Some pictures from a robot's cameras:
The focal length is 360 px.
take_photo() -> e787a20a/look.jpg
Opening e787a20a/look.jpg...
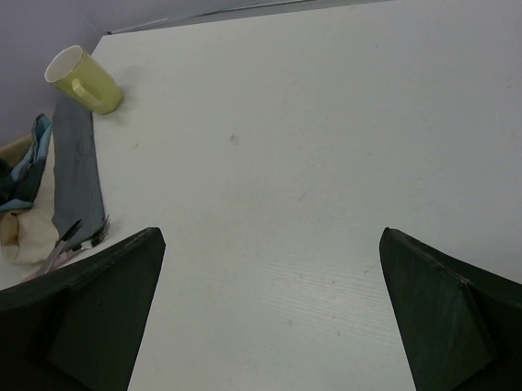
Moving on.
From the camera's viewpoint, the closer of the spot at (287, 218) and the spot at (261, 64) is the spot at (287, 218).
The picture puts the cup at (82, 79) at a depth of 0.61 m.
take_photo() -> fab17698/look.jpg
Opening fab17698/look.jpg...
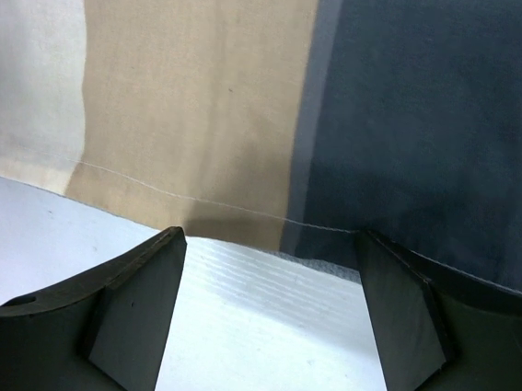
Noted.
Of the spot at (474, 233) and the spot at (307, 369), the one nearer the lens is the spot at (474, 233).
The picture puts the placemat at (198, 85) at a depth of 0.14 m.
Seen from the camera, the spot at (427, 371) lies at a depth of 0.08 m.
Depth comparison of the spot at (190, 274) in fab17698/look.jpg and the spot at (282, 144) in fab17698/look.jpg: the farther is the spot at (190, 274) in fab17698/look.jpg.
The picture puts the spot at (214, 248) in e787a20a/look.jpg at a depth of 0.46 m.
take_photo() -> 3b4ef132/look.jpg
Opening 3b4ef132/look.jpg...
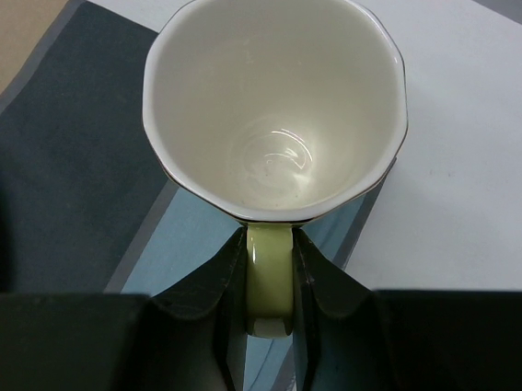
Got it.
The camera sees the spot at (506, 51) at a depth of 0.26 m.
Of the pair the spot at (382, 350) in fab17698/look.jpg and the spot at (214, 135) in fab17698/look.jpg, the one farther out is the spot at (214, 135) in fab17698/look.jpg.
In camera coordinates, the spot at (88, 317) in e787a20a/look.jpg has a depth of 0.09 m.
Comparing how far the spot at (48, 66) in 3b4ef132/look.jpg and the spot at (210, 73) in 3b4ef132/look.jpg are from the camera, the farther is the spot at (48, 66) in 3b4ef132/look.jpg.
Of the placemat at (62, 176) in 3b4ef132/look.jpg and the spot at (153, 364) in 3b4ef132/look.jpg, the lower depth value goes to the spot at (153, 364) in 3b4ef132/look.jpg.
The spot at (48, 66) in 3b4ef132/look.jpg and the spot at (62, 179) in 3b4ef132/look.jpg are 0.07 m apart.
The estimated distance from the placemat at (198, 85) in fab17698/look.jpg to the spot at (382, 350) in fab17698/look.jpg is 0.12 m.
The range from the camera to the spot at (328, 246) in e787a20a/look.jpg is 0.40 m.
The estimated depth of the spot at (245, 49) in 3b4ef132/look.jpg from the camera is 0.13 m.
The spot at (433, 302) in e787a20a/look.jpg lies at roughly 0.10 m from the camera.
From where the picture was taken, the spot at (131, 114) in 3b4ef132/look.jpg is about 0.23 m away.
